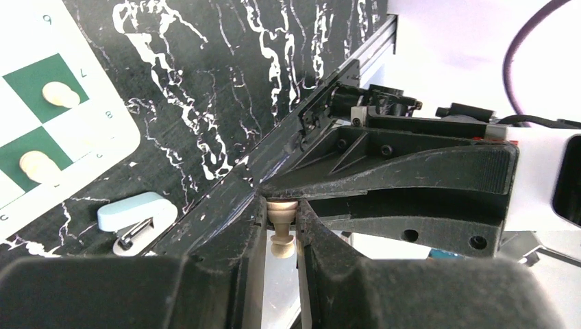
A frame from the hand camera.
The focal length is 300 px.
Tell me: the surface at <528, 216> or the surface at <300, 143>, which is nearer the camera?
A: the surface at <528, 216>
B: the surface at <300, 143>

A

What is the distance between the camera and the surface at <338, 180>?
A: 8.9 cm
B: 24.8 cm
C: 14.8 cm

C

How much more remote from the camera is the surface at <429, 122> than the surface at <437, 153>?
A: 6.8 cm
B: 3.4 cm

B

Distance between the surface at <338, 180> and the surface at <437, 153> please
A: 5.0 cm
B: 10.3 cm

A

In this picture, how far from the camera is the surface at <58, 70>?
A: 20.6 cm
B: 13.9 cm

A

